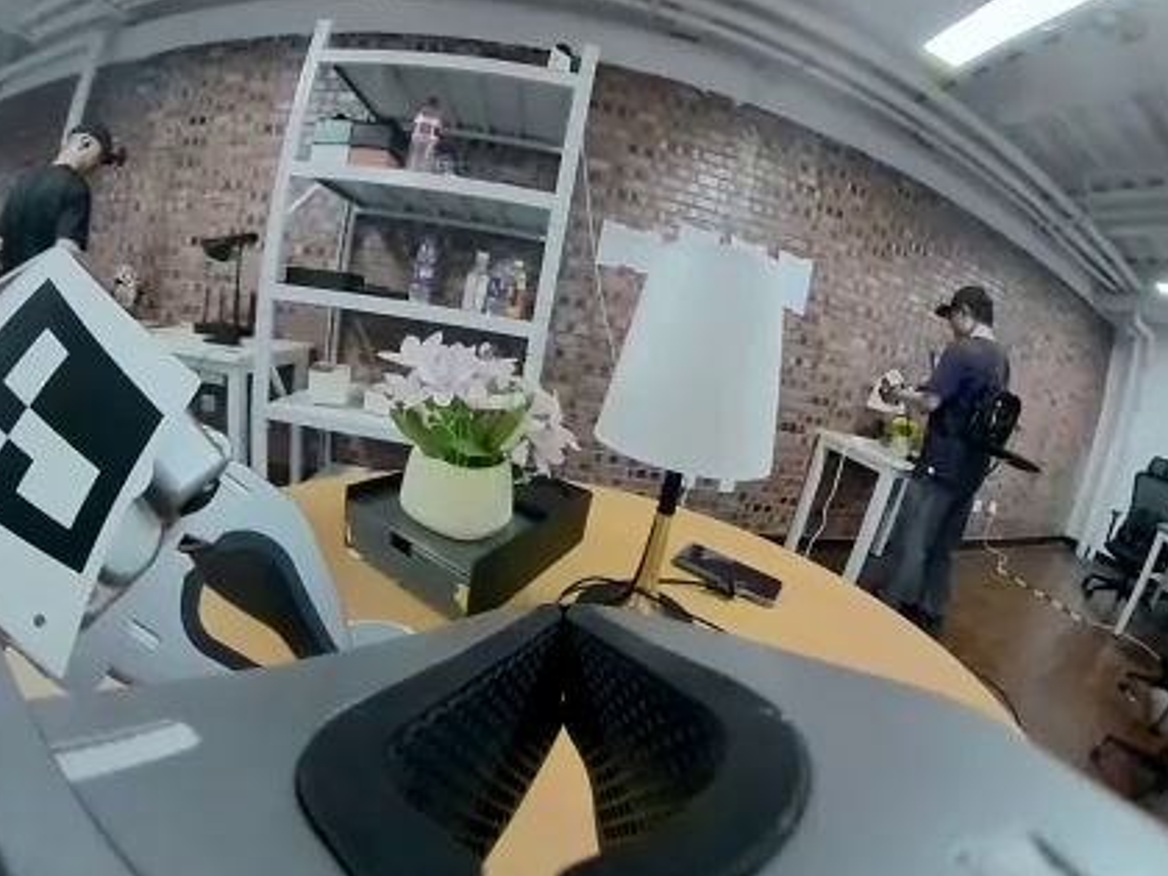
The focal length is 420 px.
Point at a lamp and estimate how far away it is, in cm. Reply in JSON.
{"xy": [702, 362], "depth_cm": 28.9}
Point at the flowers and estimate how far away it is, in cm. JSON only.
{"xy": [465, 393], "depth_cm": 37.9}
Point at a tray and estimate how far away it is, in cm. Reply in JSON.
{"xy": [482, 538], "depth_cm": 41.9}
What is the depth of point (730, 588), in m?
0.486
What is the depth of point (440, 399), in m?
0.366
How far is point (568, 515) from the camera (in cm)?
50.5
